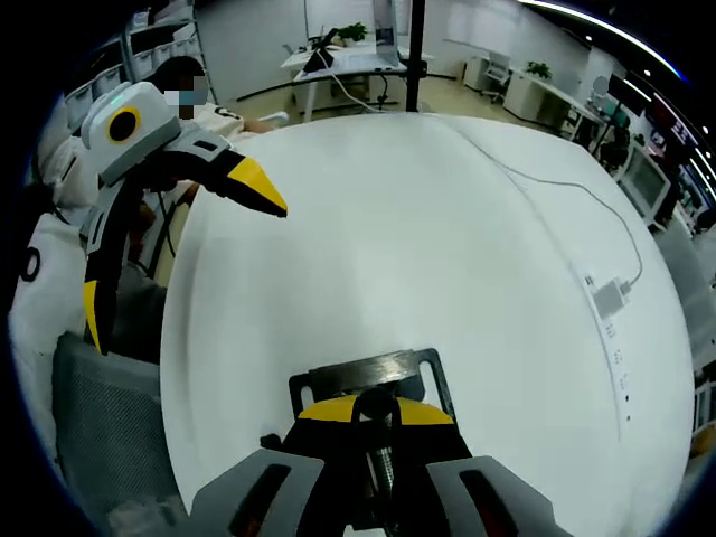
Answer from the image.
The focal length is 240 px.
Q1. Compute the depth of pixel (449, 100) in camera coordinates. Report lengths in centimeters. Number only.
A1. 236.6

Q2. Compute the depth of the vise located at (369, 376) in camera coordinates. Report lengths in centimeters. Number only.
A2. 15.9

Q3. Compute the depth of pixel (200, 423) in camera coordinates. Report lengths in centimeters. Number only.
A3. 16.7

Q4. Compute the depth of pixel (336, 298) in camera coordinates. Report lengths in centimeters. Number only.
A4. 23.5

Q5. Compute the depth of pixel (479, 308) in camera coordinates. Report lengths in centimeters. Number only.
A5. 23.0

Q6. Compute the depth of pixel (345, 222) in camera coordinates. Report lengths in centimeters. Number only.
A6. 28.1

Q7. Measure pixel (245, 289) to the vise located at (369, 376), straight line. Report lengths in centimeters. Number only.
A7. 17.0

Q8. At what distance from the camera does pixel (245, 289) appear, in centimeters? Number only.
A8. 23.9

